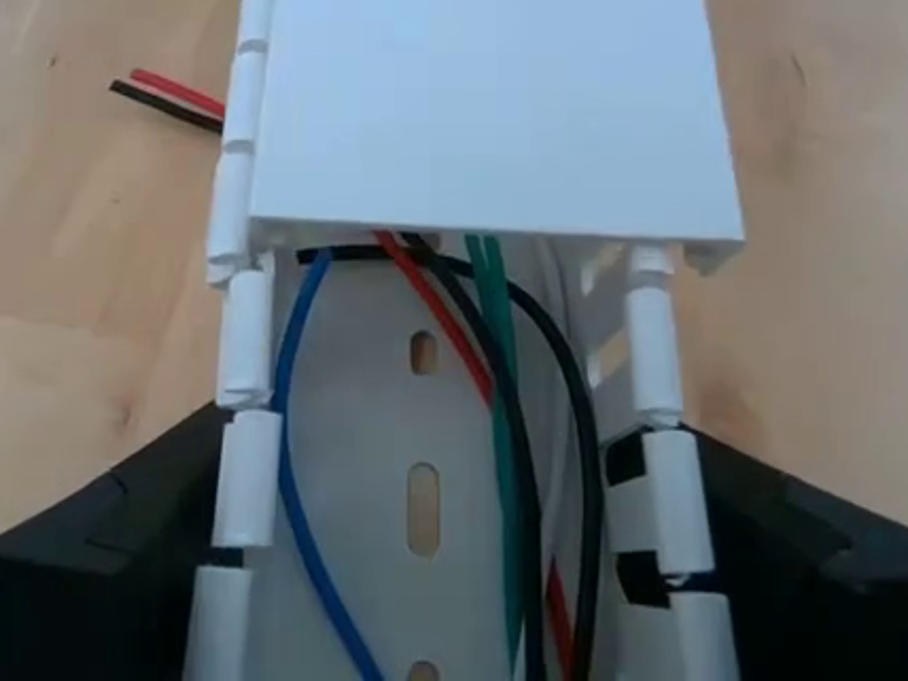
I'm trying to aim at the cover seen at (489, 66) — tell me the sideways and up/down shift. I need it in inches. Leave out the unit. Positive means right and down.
[+0.2, -2.1]
